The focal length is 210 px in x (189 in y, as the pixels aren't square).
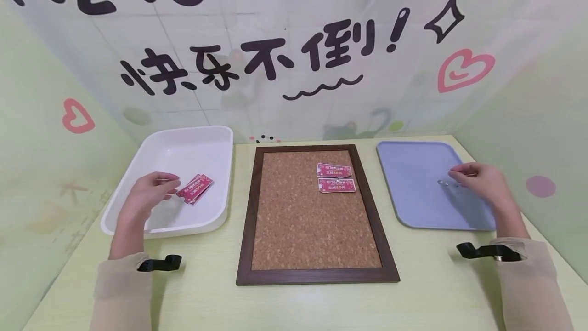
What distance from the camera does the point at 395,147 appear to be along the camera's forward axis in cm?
61.9

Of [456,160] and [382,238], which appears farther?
[456,160]

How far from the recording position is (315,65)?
479 mm

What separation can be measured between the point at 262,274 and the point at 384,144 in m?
0.497

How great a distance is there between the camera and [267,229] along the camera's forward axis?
46.0 centimetres

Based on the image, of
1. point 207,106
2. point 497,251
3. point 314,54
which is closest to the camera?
point 497,251

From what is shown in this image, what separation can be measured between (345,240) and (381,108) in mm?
391

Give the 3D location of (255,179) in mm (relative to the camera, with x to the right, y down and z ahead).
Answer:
(-104, 43, 558)

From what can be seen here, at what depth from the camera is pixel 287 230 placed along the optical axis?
45.9 centimetres

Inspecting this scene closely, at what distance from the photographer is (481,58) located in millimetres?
480

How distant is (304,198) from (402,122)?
1.257 feet

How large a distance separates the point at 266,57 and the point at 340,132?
12.56 inches

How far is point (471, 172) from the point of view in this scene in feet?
1.541

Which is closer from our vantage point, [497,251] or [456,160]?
[497,251]

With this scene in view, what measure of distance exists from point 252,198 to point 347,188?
235mm

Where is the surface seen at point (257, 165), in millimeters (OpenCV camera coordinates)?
(-103, 3, 592)

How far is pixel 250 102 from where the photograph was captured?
55.8 cm

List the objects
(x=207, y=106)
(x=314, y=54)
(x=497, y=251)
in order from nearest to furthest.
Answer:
(x=497, y=251)
(x=314, y=54)
(x=207, y=106)

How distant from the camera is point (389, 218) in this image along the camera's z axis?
1.555 ft

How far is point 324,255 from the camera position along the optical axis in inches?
16.56

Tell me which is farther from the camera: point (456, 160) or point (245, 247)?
point (456, 160)

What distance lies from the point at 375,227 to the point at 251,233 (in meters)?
0.263

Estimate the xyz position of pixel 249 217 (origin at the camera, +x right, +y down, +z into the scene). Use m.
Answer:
(-0.102, 0.131, 0.480)
